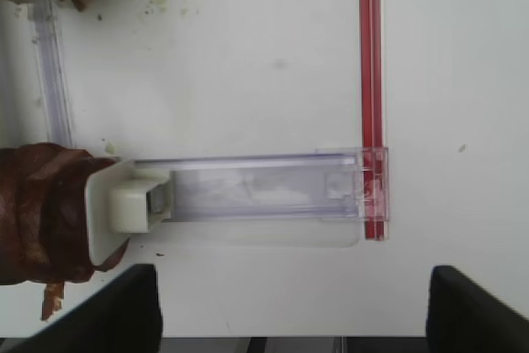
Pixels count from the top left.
* **gripper advance to level with the meat patties:** 6.1 cm.
* **lateral correction for the meat patties:** 10.1 cm left.
